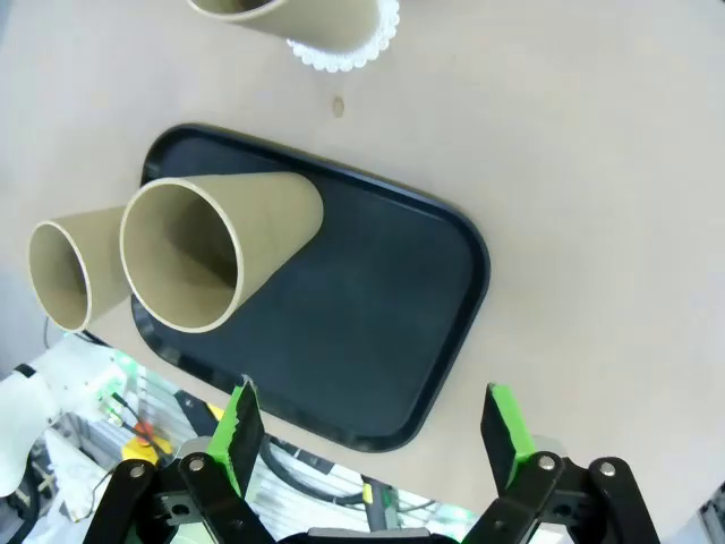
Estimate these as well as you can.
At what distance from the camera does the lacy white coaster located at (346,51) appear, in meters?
0.282 m.
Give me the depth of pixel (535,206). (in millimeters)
300 mm.
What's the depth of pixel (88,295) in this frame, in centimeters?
22.9 cm.
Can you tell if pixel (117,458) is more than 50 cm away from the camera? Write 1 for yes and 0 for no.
1
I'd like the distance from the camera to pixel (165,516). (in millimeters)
84 mm.
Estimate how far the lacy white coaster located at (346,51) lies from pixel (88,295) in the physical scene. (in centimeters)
25.6 cm.
